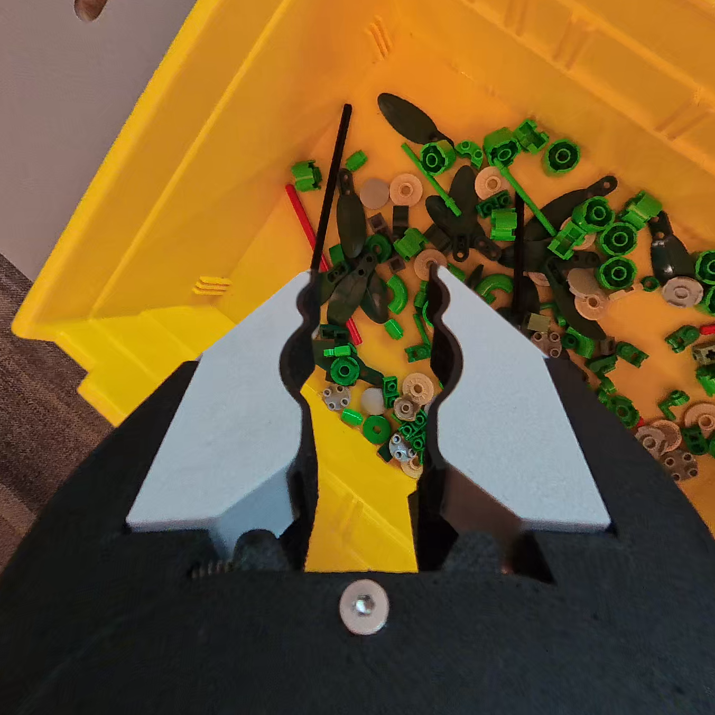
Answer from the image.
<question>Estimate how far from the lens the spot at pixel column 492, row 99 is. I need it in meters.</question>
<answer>0.195 meters</answer>
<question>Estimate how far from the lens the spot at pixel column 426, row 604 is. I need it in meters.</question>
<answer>0.054 meters</answer>
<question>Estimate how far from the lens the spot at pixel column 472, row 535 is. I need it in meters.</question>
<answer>0.063 meters</answer>
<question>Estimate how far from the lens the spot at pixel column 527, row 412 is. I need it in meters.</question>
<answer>0.080 meters</answer>
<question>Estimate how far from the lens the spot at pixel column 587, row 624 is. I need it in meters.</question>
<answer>0.051 meters</answer>
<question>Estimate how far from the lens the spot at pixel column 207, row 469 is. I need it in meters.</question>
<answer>0.075 meters</answer>
